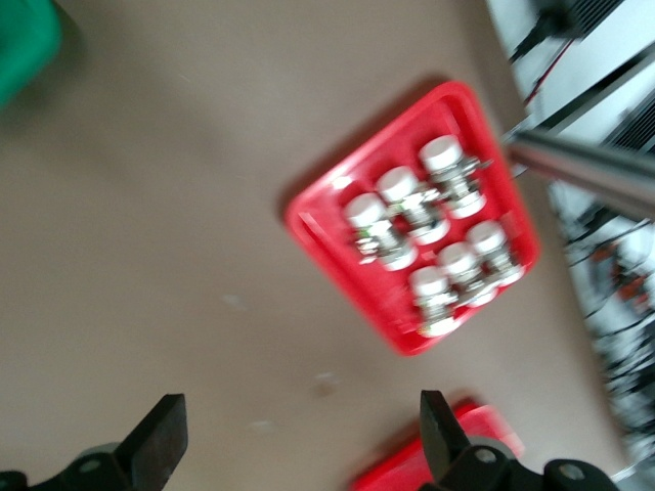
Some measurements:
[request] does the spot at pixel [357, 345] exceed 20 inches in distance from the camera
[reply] Yes.
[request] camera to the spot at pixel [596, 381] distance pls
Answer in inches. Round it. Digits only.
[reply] 34
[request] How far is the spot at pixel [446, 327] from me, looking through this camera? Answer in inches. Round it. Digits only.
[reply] 23
